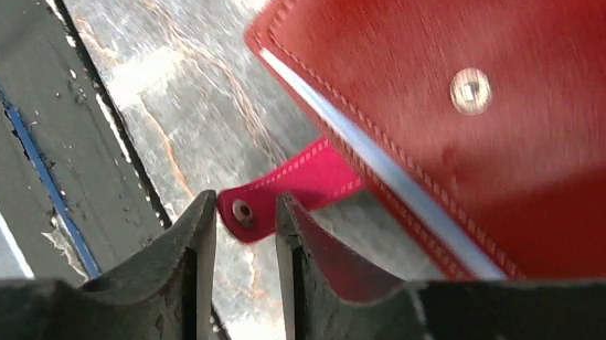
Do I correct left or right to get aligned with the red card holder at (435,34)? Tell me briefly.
To reach the red card holder at (435,34), the hand has to go right.
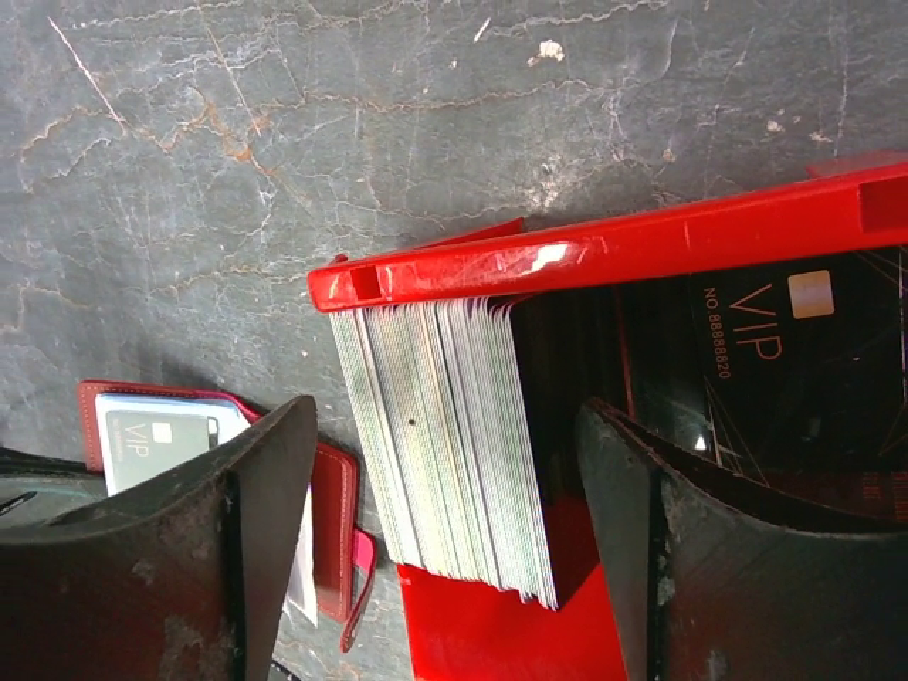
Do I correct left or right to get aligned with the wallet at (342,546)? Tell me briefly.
To reach the wallet at (342,546), the hand has to go left.
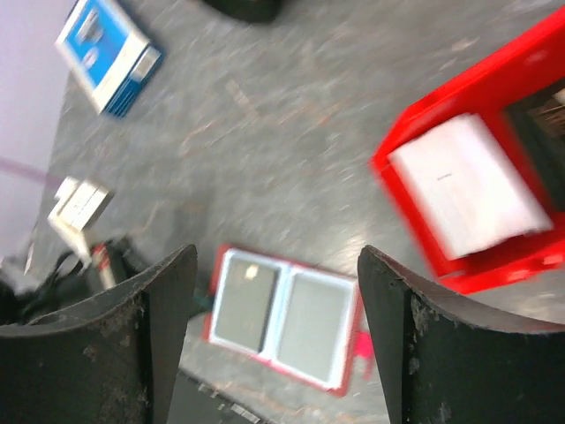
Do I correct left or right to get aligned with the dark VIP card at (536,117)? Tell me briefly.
To reach the dark VIP card at (536,117), the hand has to go right.
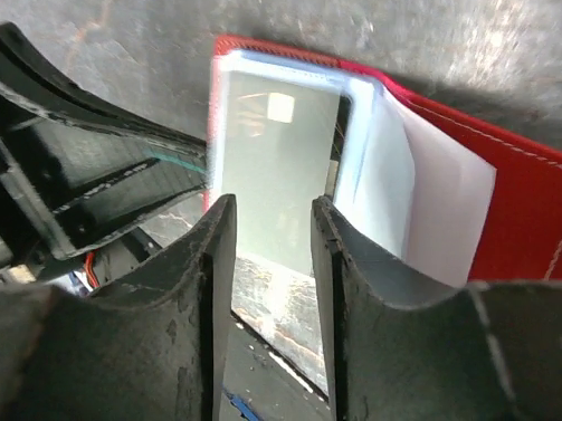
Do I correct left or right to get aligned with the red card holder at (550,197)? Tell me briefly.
To reach the red card holder at (550,197), the hand has to go right.
